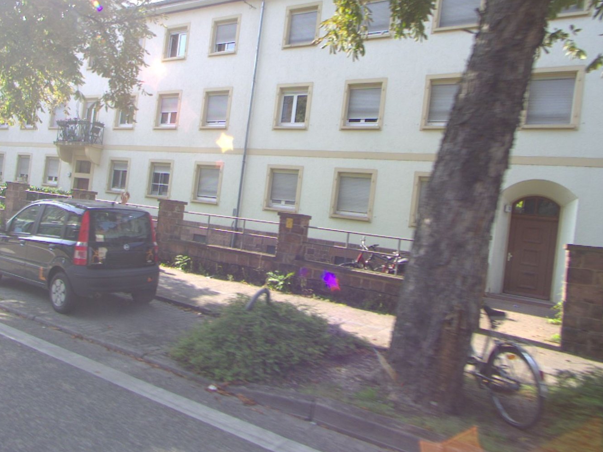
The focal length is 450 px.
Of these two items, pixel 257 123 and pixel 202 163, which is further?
pixel 202 163

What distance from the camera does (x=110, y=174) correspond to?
20902mm

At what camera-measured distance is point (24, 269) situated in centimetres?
627

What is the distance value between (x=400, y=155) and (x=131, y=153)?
12505 mm

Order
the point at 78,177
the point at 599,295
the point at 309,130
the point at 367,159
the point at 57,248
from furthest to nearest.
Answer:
the point at 78,177, the point at 309,130, the point at 367,159, the point at 599,295, the point at 57,248

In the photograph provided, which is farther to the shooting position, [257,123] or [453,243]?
[257,123]

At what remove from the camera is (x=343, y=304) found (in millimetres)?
8862

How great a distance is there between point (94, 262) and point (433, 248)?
436cm

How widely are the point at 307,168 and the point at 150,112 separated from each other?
8501 millimetres

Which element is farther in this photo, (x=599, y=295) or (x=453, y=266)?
(x=599, y=295)

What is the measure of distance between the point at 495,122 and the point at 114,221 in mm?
4885

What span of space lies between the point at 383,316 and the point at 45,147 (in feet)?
73.2

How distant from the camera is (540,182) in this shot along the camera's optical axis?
43.0 ft

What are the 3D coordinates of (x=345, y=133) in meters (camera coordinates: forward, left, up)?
(15.67, -1.49, 3.11)

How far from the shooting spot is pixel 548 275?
13.6m

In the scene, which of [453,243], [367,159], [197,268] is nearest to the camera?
[453,243]

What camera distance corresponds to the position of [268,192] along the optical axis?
16.9m

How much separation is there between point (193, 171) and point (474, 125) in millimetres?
15760

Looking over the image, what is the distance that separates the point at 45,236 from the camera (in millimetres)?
6295

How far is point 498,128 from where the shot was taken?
13.2 ft

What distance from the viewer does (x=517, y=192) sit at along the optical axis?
1362 cm

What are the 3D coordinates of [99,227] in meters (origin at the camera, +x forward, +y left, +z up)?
(7.00, 3.31, -0.02)

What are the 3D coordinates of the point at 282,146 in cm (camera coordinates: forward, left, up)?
(1672, 75, 289)
